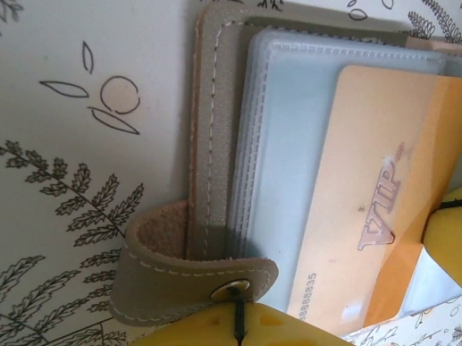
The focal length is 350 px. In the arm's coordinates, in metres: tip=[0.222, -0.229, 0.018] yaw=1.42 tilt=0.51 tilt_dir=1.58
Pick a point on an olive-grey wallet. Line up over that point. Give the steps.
Olive-grey wallet: at (209, 95)
Where the gripper would land: (226, 305)
Offset right in the image ≈ -0.006 m
Offset up in the image ≈ 0.059 m
Image right, in the arm's axes = (cos(yaw), sin(yaw)) = (cos(1.42), sin(1.42)) = (0.150, 0.989)
Image up, in the arm's axes = (-sin(yaw), cos(yaw)) = (-0.989, 0.150)
Move = offset right · image right + offset up · image up = -0.006 · (0.150, 0.989) + 0.059 · (-0.989, 0.150) = (-0.059, 0.003) m
Goal = tip + move = (0.222, -0.229) + (-0.059, 0.003) = (0.163, -0.226) m
Length of the move = √((-0.059)² + 0.003²) = 0.059 m
Already lined up (within 0.02 m)? 0.059 ≥ 0.02, so no
